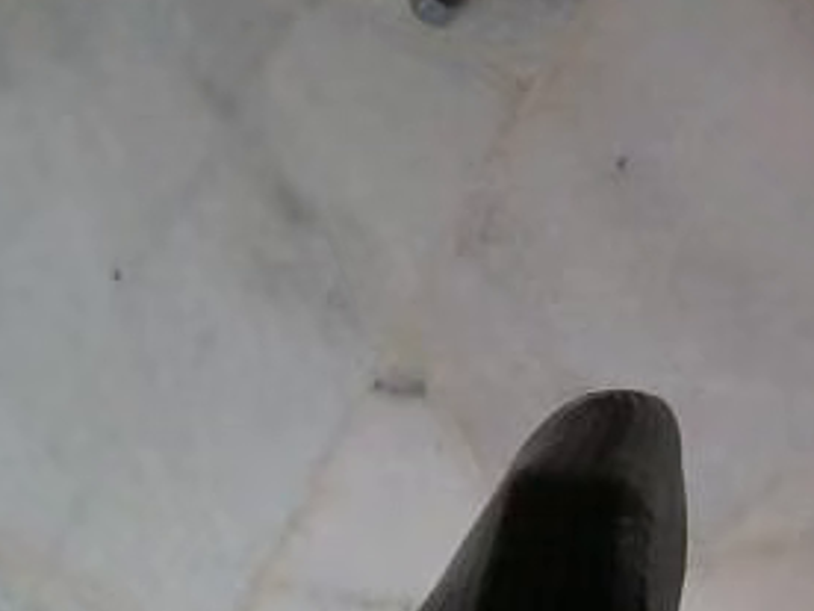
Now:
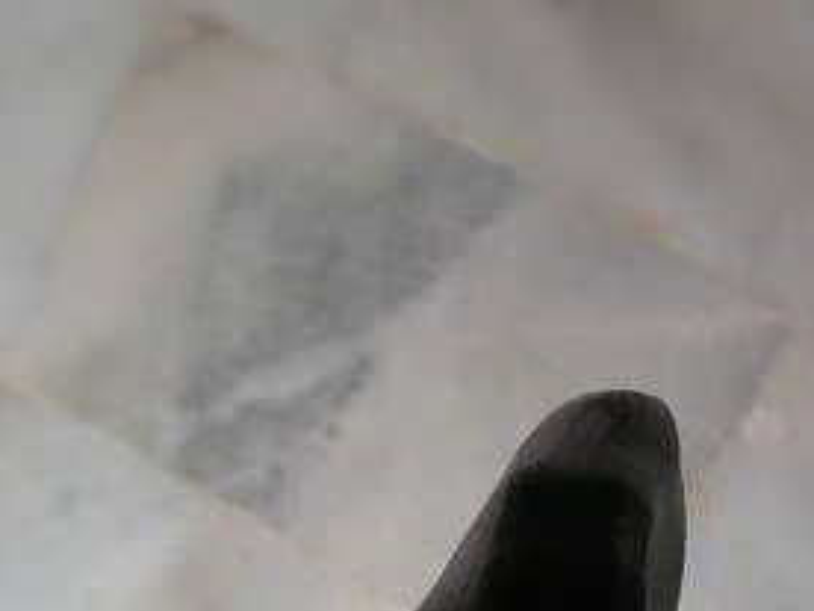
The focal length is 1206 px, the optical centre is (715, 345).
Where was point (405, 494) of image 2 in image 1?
[813, 456]
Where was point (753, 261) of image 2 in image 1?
out of view
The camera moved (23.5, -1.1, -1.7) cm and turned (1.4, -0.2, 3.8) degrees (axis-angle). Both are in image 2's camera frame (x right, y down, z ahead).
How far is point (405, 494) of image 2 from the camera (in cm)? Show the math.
In image 1: (813, 456)
Lens distortion: small
With the camera's turn undone = (813, 456) rotated by (-1.4, 0.2, -3.8) degrees = (826, 479)
Parallax in x = 826 - 405 = 421 px
Pixels from centre = 826 - 715 = 111 px
Depth = (focal length * move right - pixels from centre * move ahead) / parallax = (1206 * 23.5 - 111 * (-1.7)) / 421 = (28341 - (-188.7)) / 421 = 28529.7 / 421 = 67.8 cm
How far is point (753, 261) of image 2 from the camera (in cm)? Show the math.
In image 1: out of view, so can't triangulate
Depth by eye ≈ 66.1 cm
